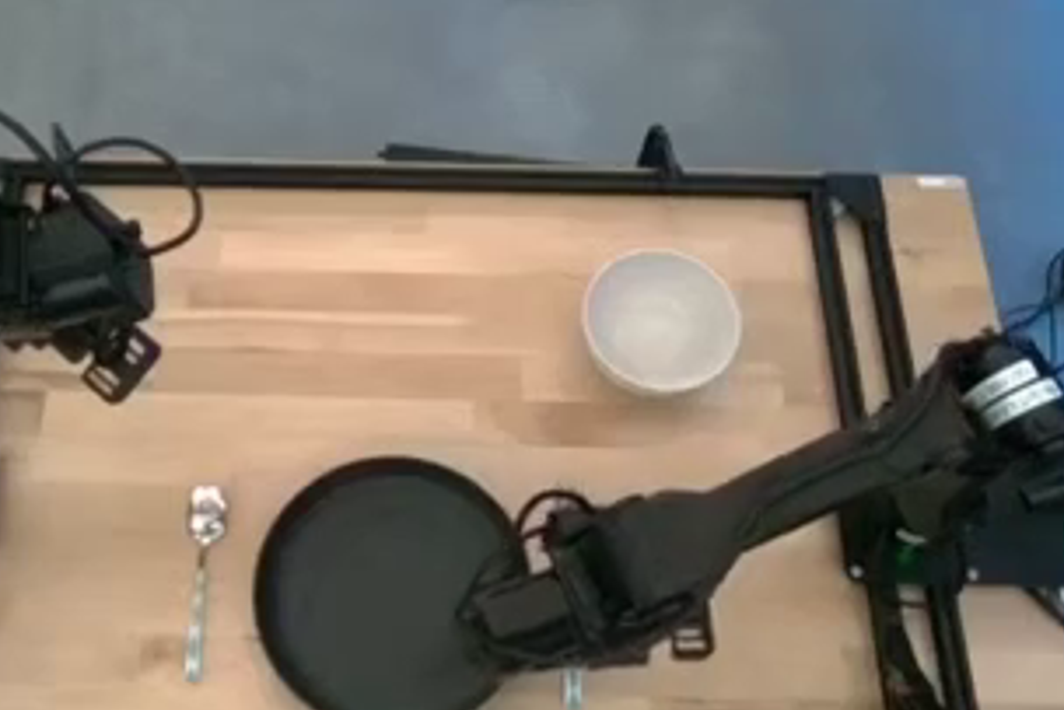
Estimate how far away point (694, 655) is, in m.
0.833
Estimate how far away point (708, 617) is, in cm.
84.1
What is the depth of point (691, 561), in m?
0.668
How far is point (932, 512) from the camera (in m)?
0.896
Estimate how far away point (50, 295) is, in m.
0.693
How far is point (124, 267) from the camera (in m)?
0.699
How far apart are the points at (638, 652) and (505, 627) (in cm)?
19.8
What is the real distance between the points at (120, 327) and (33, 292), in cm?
12.5
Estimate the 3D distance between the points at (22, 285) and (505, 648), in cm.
37.9
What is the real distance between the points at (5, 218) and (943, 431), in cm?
57.2
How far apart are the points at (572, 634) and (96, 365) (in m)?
0.383
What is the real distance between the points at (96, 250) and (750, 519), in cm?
42.6
